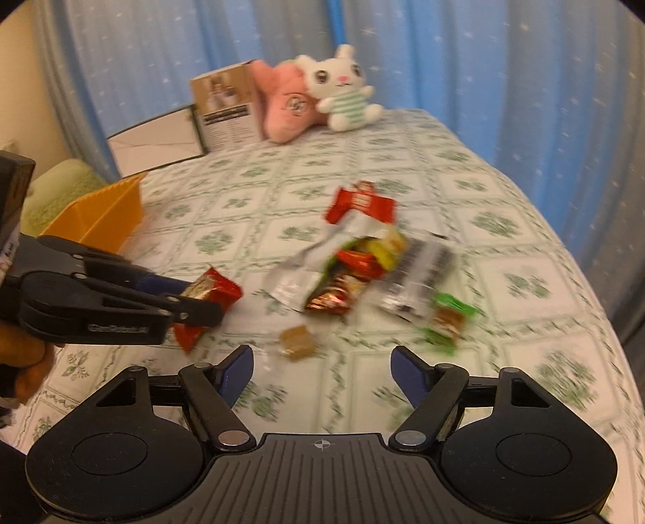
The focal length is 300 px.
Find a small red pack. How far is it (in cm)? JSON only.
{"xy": [363, 199], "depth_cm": 27.0}
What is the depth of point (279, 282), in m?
0.228
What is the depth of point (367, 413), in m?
0.152
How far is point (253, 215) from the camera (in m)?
0.331
